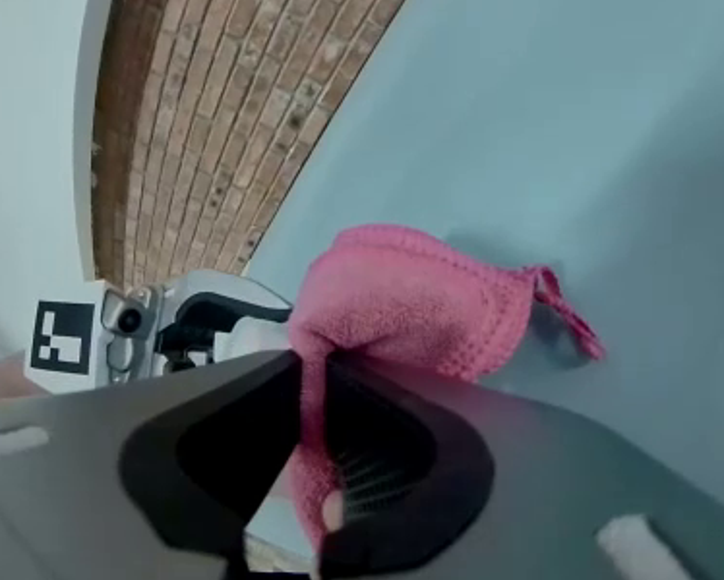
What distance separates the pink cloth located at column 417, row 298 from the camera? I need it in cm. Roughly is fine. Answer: 10 cm
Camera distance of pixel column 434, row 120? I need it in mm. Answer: 238 mm
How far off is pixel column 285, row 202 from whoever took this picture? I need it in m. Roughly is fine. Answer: 0.84 m
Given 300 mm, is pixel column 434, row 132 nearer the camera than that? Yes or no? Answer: yes
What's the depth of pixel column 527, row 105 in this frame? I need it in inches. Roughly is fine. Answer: 6 in
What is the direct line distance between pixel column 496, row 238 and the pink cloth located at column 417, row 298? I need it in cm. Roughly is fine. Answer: 9 cm
